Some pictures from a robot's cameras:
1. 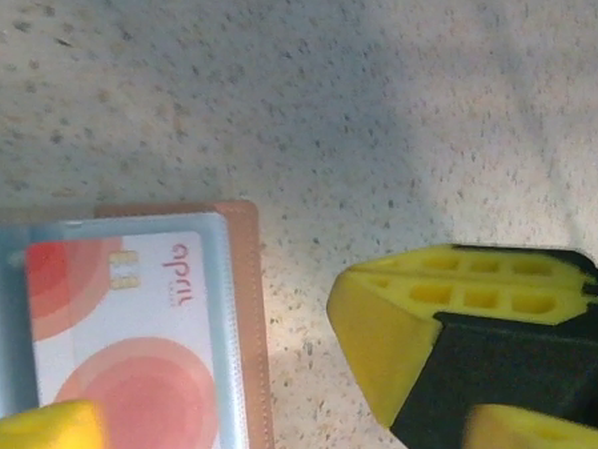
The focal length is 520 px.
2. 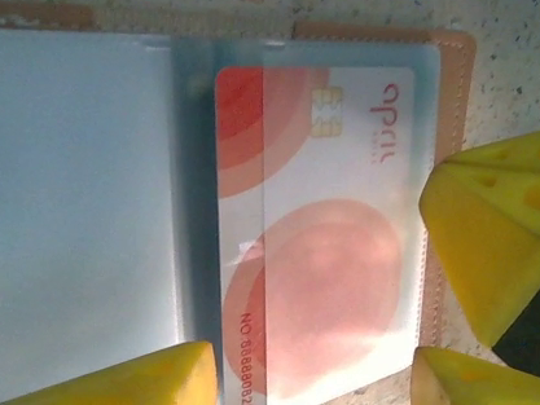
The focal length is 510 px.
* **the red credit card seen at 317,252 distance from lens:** 0.125 meters
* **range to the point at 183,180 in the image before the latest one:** 0.182 meters
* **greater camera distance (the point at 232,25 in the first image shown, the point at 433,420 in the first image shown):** the point at 232,25 in the first image shown
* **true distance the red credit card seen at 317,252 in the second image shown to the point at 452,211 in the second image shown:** 0.034 meters
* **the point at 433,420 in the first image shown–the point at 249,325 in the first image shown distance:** 0.082 meters
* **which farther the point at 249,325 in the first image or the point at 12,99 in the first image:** the point at 249,325 in the first image
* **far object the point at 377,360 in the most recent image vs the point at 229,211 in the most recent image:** the point at 377,360 in the most recent image
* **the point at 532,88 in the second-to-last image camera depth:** 0.316 meters
